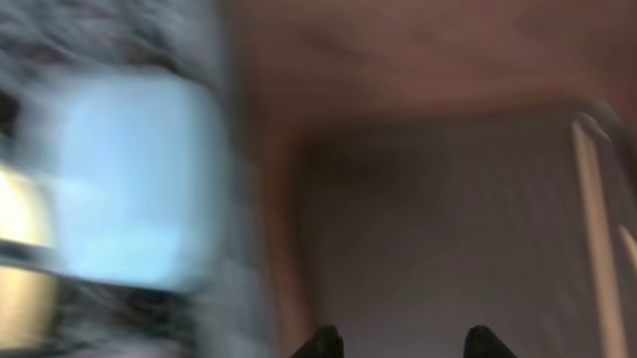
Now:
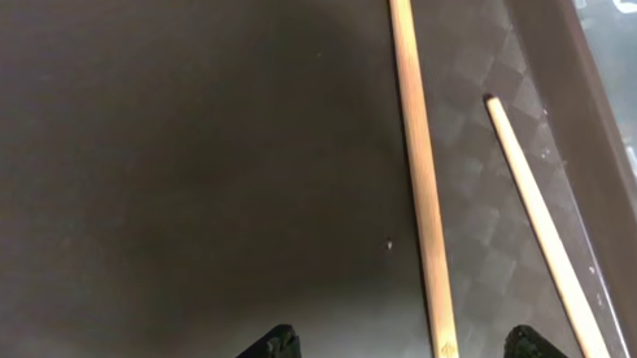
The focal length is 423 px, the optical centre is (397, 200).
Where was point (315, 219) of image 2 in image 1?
[553, 275]
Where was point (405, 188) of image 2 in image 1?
[586, 266]
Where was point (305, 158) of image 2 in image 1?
[548, 250]
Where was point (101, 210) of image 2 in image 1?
[480, 264]
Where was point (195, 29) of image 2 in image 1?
[509, 198]
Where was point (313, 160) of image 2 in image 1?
[551, 251]
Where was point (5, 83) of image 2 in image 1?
[451, 215]
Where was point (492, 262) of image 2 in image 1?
[622, 301]
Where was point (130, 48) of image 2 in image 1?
[488, 204]
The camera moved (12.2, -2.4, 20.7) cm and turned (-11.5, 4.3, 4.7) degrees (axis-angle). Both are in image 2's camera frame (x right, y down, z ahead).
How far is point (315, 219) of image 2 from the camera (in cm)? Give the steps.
Match in image 1: (553, 275)
Lens distortion: small
Corrected for the turn = (553, 275) rotated by (11.5, -4.3, -4.7) degrees = (518, 177)
Parallax in x = 518 − 315 = 203 px
Pixels from centre = 518 − 397 = 121 px
Depth = (focal length × move right − pixels from centre × move ahead) / parallax = (423 × 12.2 − 121 × 20.7) / 203 = (5160.6 − 2504.7) / 203 = 2655.9 / 203 = 13.1 cm
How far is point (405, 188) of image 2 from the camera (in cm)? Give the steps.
Match in image 1: (586, 266)
Lens distortion: small
Corrected for the turn = (586, 266) rotated by (11.5, -4.3, -4.7) degrees = (549, 166)
Parallax in x = 549 − 405 = 144 px
Pixels from centre = 549 − 397 = 152 px
Depth = (focal length × move right − pixels from centre × move ahead) / parallax = (423 × 12.2 − 152 × 20.7) / 144 = (5160.6 − 3146.4) / 144 = 2014.2 / 144 = 14.0 cm
